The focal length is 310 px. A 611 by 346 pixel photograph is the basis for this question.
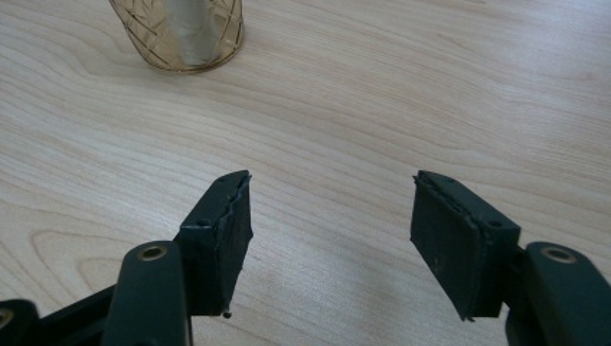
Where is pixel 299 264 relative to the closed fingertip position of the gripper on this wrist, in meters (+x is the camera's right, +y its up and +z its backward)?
(-0.011, -0.032, -0.020)

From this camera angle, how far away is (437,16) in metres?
0.23

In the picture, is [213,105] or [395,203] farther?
[213,105]

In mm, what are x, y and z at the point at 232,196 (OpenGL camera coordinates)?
(-19, -6, -82)

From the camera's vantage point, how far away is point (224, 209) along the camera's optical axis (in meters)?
0.07

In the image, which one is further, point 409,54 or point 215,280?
point 409,54

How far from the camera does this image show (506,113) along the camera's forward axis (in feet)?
0.59

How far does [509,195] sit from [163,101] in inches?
7.54

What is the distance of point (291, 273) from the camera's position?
0.13 m

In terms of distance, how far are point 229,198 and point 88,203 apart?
10.6cm

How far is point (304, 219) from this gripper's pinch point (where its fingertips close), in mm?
35

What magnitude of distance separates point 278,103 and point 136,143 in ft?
0.26

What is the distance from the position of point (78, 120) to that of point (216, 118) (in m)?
0.08

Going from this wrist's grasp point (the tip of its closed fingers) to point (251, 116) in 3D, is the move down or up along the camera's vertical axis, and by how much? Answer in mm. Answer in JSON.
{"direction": "up", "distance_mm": 38}

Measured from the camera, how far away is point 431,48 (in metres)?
0.21

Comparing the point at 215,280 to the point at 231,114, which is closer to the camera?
the point at 215,280

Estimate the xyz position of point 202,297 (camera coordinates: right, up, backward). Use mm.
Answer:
(-23, -28, -71)

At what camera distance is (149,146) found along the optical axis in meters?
0.17

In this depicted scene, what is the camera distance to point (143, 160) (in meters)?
0.16

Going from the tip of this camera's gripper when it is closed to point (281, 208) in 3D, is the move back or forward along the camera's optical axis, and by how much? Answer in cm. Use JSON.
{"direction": "forward", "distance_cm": 3.4}

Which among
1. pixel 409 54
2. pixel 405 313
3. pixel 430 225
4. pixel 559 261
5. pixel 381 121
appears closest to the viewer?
pixel 559 261

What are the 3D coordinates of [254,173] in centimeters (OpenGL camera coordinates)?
(-2.5, -0.1, -15.6)

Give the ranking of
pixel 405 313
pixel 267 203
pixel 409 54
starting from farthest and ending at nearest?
pixel 409 54, pixel 267 203, pixel 405 313

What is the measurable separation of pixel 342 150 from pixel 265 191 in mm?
45

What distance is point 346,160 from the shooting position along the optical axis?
0.16 m

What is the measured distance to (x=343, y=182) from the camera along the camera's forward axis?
154mm
